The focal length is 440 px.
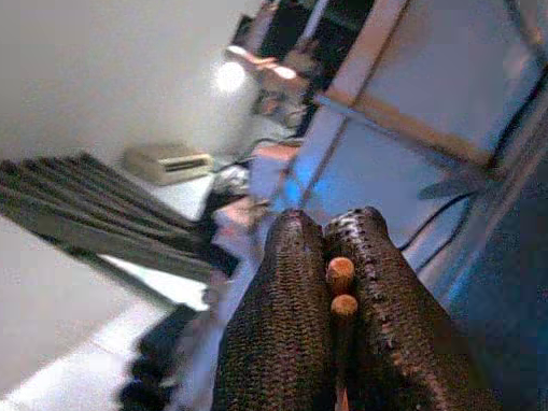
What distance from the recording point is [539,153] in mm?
434

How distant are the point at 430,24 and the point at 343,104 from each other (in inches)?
5.69

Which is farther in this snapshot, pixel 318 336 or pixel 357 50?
pixel 357 50

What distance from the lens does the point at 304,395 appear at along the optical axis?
5.6 centimetres

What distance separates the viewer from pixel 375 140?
548 millimetres

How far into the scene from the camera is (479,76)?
1.677 ft

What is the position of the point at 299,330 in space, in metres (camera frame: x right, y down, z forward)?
(0.004, 0.018, 0.062)

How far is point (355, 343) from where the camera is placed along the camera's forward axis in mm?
68

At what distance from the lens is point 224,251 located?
712 mm

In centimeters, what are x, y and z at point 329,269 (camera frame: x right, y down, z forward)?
(1.0, 1.1, 7.4)

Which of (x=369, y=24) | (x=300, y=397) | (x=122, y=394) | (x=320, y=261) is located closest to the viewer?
(x=300, y=397)

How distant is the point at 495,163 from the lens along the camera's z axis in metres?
0.51

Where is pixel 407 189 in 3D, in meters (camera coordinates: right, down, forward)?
(0.175, -0.020, 0.552)

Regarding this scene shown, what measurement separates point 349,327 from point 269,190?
515 millimetres

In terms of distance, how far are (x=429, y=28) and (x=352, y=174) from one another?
0.20 metres

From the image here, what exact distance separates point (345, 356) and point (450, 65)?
0.53 metres

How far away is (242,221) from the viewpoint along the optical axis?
64.2cm

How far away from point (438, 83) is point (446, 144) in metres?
0.08

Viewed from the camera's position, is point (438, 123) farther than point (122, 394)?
No

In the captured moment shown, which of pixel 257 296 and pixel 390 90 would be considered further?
pixel 390 90

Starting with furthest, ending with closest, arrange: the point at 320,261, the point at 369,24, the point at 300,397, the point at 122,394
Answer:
the point at 122,394
the point at 369,24
the point at 320,261
the point at 300,397

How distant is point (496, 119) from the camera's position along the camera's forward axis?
20.42 inches
